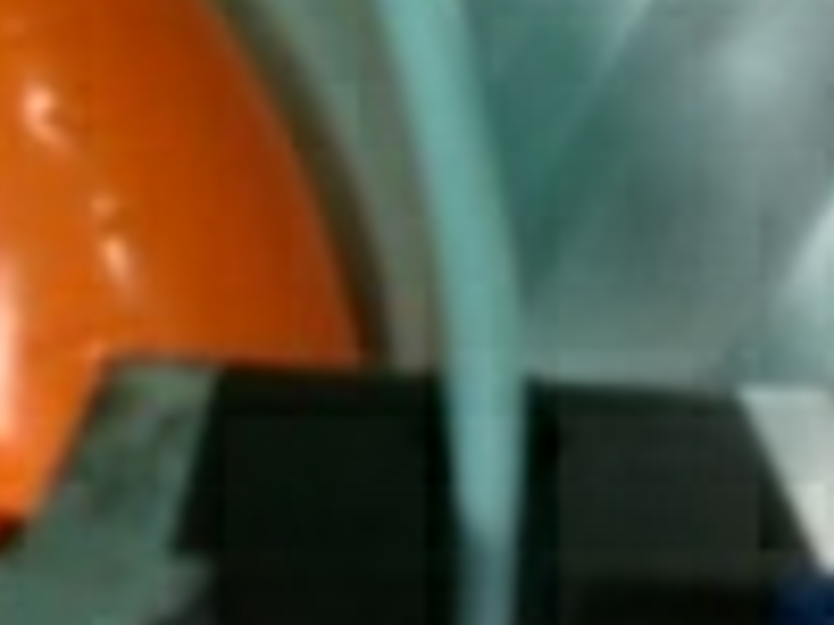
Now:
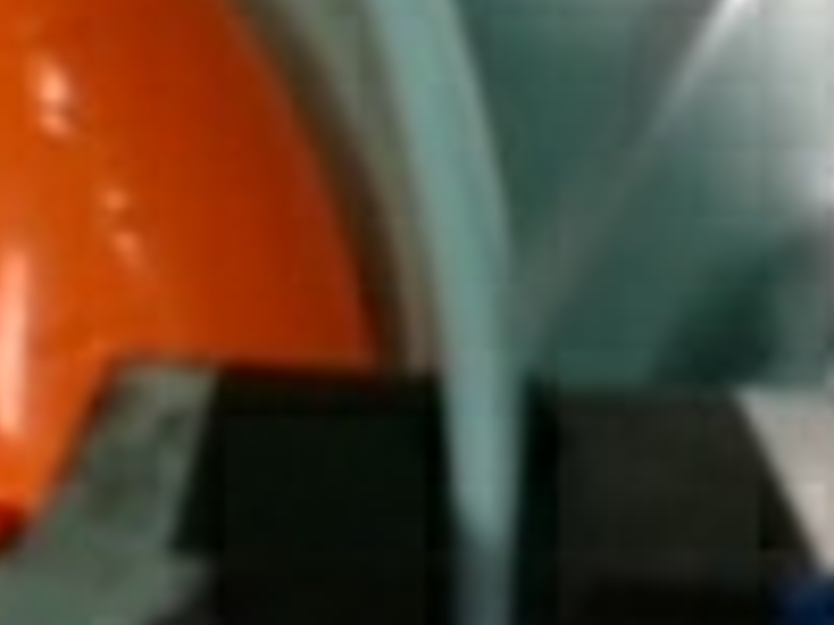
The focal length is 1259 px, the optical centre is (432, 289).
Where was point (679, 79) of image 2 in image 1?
out of view
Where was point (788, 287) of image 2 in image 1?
out of view
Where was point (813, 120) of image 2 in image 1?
out of view
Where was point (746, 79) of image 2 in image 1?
out of view
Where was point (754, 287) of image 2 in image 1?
out of view
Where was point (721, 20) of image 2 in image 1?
out of view
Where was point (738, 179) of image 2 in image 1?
out of view
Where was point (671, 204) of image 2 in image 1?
out of view
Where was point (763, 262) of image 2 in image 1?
out of view
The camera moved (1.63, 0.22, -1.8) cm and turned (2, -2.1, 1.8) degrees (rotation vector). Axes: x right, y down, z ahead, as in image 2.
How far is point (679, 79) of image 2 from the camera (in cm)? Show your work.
Same point in image 1: out of view, so can't triangulate
Estimated depth: about 9.7 cm
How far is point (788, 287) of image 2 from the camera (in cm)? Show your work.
Same point in image 1: out of view, so can't triangulate
Estimated depth: about 9.2 cm
